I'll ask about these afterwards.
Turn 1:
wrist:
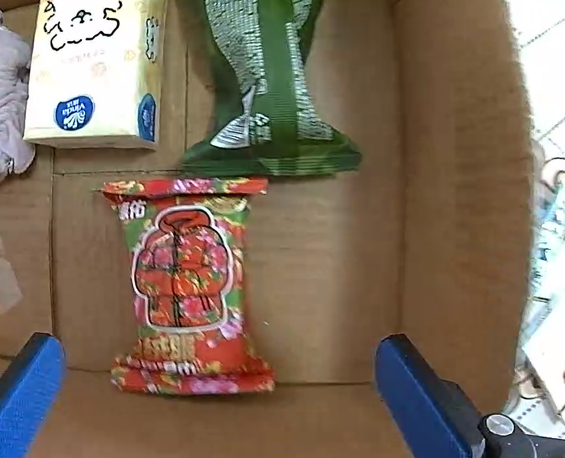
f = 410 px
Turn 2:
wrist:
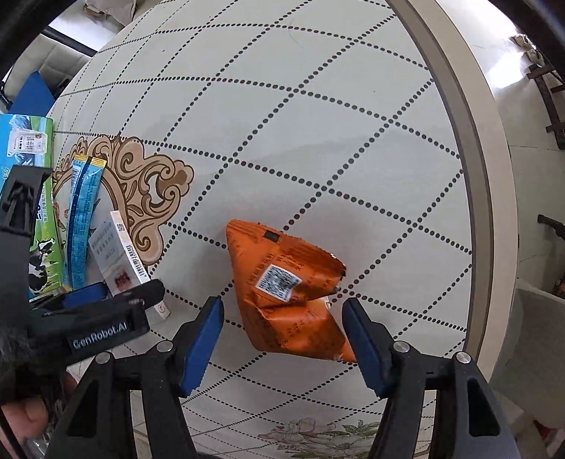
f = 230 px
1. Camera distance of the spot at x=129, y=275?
0.157m
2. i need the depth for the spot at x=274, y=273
0.091m
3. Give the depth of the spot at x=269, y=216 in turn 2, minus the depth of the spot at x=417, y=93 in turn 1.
-0.050m
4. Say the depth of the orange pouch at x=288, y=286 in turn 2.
0.090m
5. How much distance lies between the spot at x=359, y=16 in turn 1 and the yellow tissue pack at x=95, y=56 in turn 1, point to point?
0.144m
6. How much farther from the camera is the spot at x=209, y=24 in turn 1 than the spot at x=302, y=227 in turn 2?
0.040m
